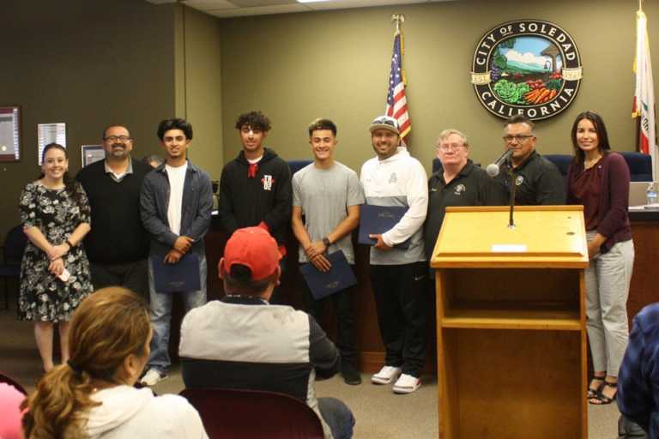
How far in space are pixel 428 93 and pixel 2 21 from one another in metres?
4.58

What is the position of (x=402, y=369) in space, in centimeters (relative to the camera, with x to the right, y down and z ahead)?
(44, 91, 436)

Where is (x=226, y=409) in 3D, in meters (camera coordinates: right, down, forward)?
(-0.27, 0.50, 1.90)

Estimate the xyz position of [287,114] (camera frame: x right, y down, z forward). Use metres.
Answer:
(-0.46, -1.17, 8.07)

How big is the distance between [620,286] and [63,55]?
19.8ft

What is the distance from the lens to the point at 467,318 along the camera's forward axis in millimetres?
2631

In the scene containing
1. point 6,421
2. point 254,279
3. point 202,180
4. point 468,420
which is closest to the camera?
point 6,421

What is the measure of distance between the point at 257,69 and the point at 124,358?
6.95 meters

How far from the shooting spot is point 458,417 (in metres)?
3.03

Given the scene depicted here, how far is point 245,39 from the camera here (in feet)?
26.7

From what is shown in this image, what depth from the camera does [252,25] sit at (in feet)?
26.6

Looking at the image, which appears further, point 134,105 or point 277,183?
point 134,105

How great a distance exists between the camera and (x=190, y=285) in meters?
4.46

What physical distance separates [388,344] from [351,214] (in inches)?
32.8

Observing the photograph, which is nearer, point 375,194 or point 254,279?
point 254,279

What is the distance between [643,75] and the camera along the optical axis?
671 centimetres

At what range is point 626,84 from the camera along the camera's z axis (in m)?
7.06

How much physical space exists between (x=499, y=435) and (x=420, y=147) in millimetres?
4941

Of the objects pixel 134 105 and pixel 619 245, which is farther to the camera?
pixel 134 105

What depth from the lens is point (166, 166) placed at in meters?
4.55

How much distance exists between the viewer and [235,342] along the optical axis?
2029mm

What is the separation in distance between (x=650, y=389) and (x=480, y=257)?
2.71 feet

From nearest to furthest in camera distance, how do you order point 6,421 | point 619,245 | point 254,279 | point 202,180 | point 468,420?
point 6,421 → point 254,279 → point 468,420 → point 619,245 → point 202,180
